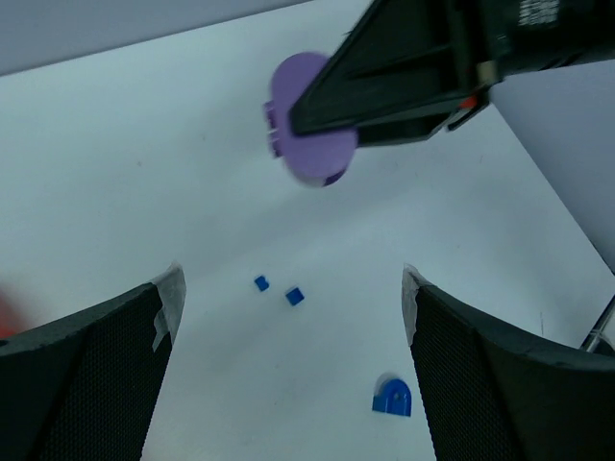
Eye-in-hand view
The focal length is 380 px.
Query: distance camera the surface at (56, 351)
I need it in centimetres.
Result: Estimated at 7 centimetres.
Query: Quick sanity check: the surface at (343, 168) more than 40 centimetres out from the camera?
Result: No
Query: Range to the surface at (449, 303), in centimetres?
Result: Maybe 11 centimetres.
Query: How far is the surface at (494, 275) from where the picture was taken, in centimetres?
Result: I'd say 57 centimetres.
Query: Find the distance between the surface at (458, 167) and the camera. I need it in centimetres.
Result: That's 61 centimetres.
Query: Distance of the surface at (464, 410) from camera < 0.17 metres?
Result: Yes
